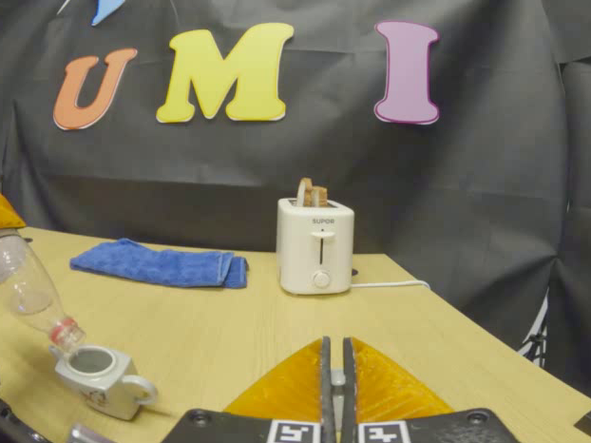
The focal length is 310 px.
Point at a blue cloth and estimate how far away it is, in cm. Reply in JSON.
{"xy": [159, 264], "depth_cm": 52.0}
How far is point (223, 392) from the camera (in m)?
0.236
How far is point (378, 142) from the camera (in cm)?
65.8
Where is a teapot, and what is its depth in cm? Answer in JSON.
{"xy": [102, 376], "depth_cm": 14.7}
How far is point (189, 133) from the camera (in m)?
0.652
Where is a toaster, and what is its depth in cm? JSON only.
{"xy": [315, 245], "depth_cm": 49.0}
